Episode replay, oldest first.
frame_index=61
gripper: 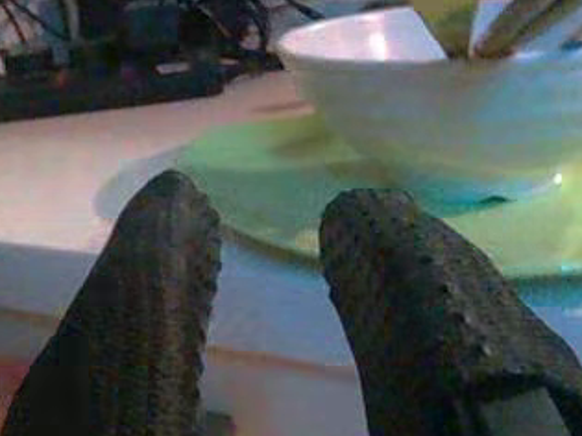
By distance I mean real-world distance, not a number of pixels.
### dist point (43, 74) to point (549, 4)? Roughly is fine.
47 cm.

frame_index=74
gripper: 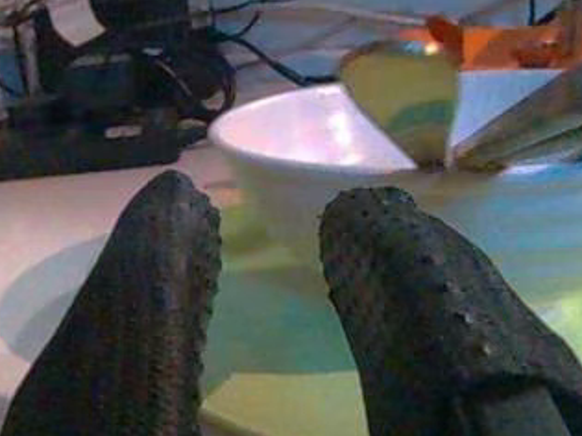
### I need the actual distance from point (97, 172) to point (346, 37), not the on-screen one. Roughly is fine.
30 cm.

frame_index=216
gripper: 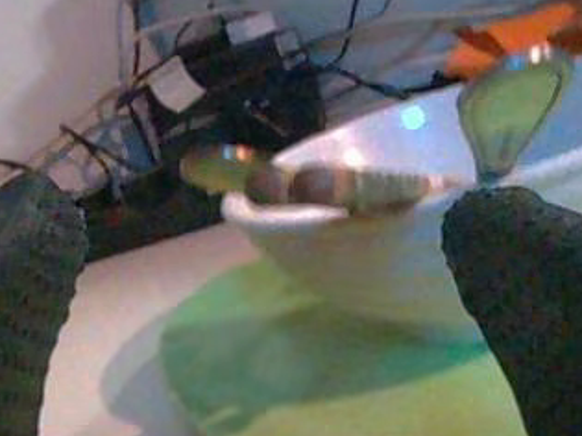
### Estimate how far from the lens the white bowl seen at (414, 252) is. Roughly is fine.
20 cm.

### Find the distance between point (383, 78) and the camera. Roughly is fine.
73 cm.

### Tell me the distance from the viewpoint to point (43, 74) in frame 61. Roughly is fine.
57 cm.

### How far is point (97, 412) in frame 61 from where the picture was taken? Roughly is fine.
6 cm.

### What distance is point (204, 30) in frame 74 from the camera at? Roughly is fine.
69 cm.

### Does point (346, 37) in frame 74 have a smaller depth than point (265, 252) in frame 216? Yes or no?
No.

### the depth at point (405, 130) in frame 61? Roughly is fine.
26 cm.

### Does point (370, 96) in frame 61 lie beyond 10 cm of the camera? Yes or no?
Yes.

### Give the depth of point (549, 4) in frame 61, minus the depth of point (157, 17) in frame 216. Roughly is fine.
-70 cm.

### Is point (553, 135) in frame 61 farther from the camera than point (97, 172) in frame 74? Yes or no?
No.

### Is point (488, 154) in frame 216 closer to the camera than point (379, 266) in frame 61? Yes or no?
No.

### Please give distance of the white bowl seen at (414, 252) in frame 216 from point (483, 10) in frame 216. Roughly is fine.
51 cm.

